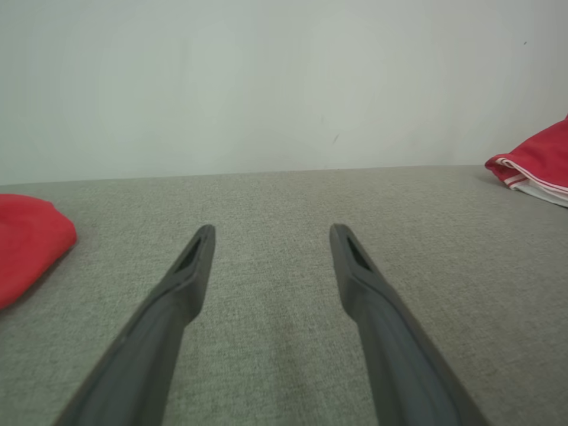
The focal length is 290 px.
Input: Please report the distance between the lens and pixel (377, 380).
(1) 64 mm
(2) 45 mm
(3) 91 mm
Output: (1)
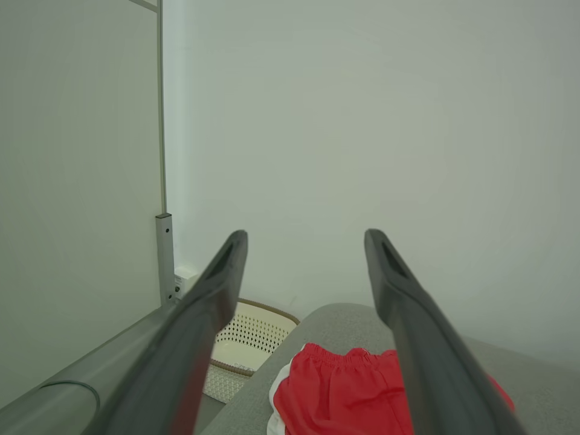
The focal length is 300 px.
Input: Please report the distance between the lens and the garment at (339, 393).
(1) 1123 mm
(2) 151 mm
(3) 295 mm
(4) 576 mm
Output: (3)
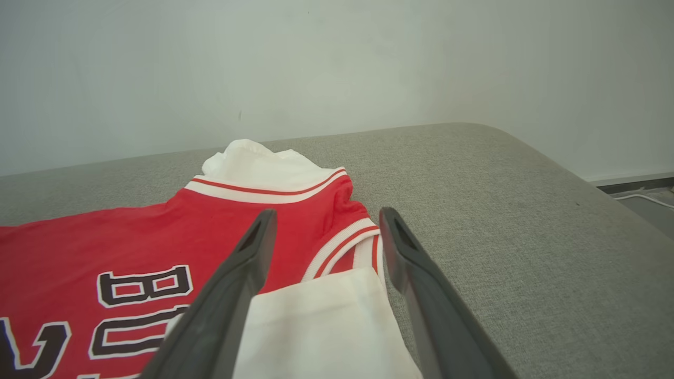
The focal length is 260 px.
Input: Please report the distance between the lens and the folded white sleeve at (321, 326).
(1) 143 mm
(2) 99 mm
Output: (1)
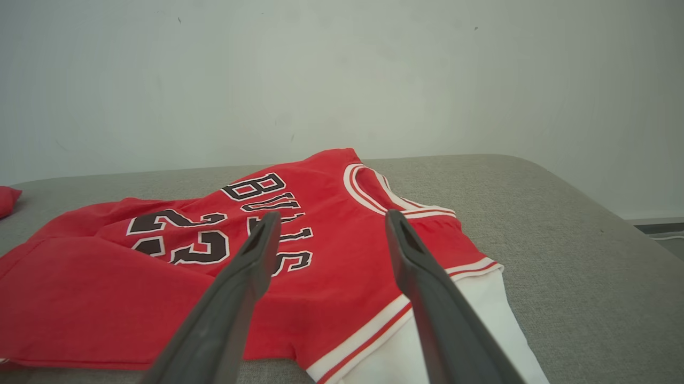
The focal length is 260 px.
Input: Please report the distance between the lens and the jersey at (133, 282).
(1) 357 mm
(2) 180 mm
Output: (2)
